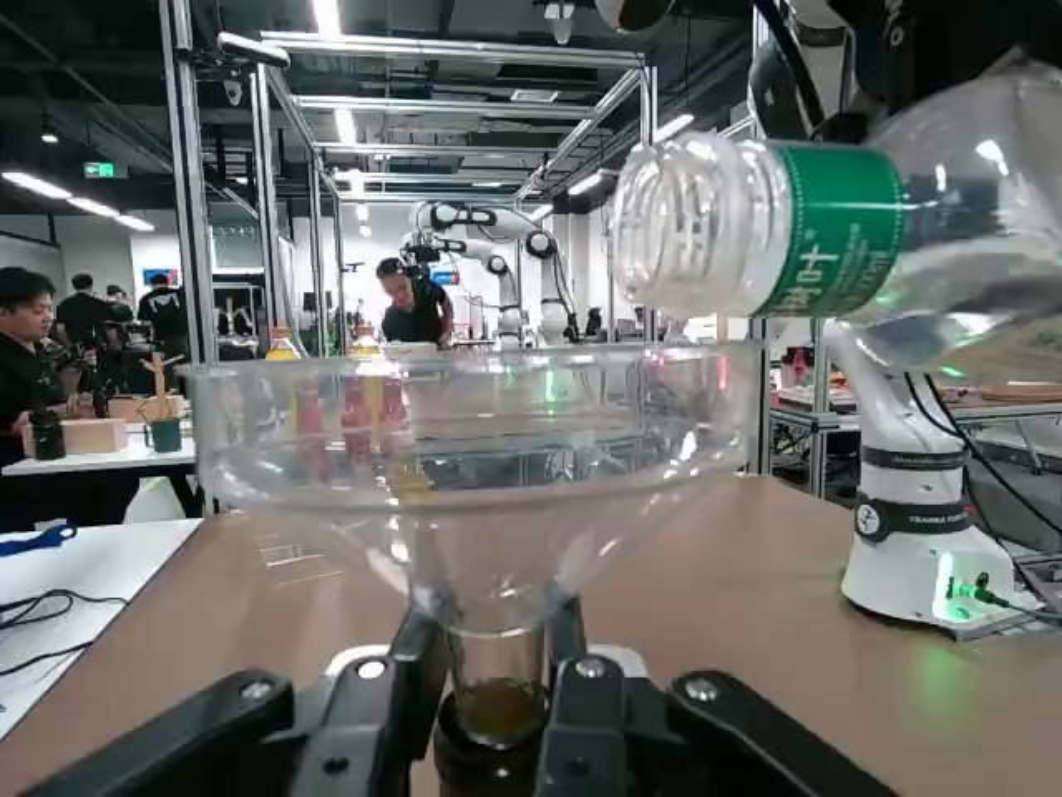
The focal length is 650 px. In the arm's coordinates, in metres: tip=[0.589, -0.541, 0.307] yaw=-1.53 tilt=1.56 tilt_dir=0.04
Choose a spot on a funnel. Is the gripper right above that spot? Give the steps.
Funnel: at (472, 457)
Spot straight below the gripper: below the image
Gap right in the image ≈ 0.001 m
Gap up in the image ≈ -0.048 m (as if seen from straight overhead; perspective puts the point's pixel above the landing spot)
Image right, in the arm's axes = (cos(yaw), sin(yaw)) = (cos(-1.53), sin(-1.53)) = (0.041, -0.999)
Image up, in the arm's axes = (-sin(yaw), cos(yaw)) = (0.999, 0.041)
Move = gap right * image right + gap up * image up = 0.001 * (0.041, -0.999) + (-0.048) * (0.999, 0.041) = (-0.048, -0.003) m
Goal = tip + move = (0.589, -0.541) + (-0.048, -0.003) = (0.541, -0.544) m
Distance to move = sqrt((-0.048)^2 + (-0.003)^2) = 0.048 m
Lined up (within 0.02 m)? 0.048 >= 0.02, so no
